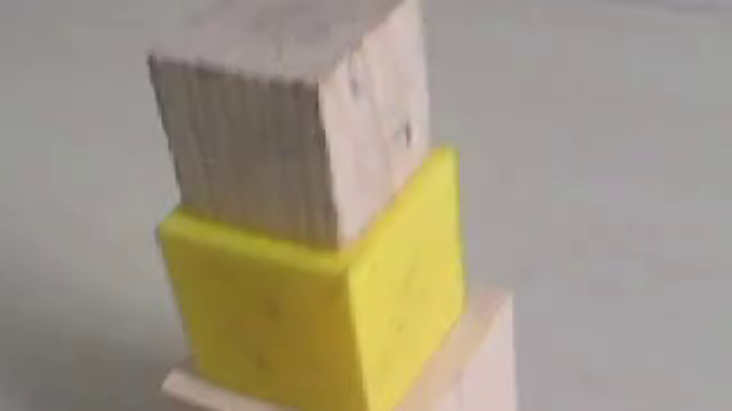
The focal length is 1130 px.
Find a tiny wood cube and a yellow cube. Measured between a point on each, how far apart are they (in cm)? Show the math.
Tiny wood cube: pixel (294, 91), depth ≈ 25.8 cm
Yellow cube: pixel (319, 333), depth ≈ 29.7 cm
Offset across the image ≈ 5.6 cm
Depth offset = 29.7 - 25.8 = 3.9 cm
Distance = sqrt(offset across the image^2 + depth offset^2) = sqrt(5.6^2 + 3.9^2) = 6.8 cm
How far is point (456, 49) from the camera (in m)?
0.62
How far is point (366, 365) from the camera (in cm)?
29.8
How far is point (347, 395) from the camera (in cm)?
30.8
